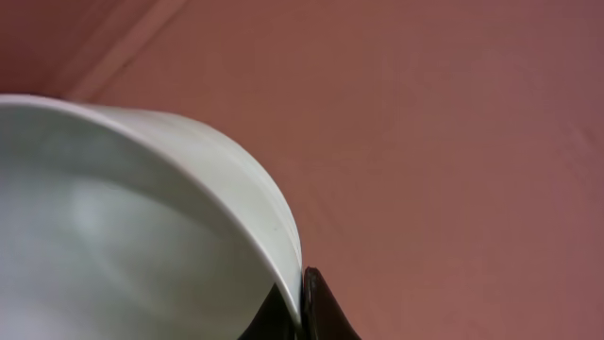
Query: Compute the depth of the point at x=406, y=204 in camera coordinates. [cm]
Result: 32.3 cm
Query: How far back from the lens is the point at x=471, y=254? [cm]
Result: 30.7 cm
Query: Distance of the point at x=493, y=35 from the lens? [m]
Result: 0.297 m
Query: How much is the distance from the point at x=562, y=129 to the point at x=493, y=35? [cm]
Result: 11.1 cm
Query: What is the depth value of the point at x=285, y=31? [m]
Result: 0.351 m
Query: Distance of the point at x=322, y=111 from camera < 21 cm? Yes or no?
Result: no
